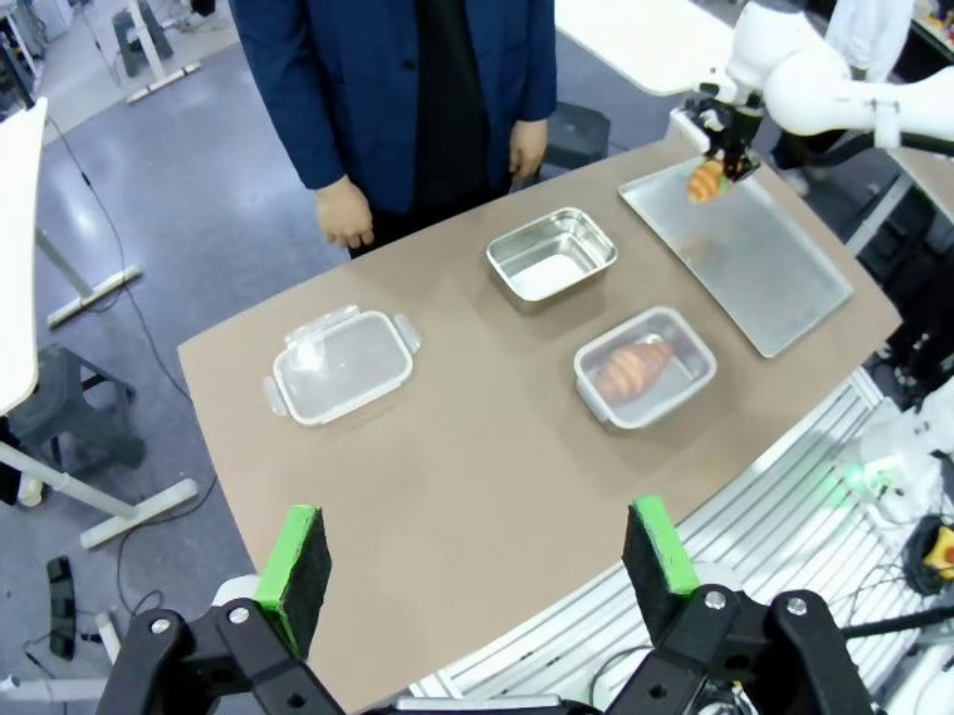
Query: depth from camera for the croissant at (631,371)
Result: 76.3 cm.
Query: what length is the lid at (346,358)
Result: 23.4 cm.
Query: The lid at (346,358) or the perforated tray at (747,252), farther from camera?
Result: The perforated tray.
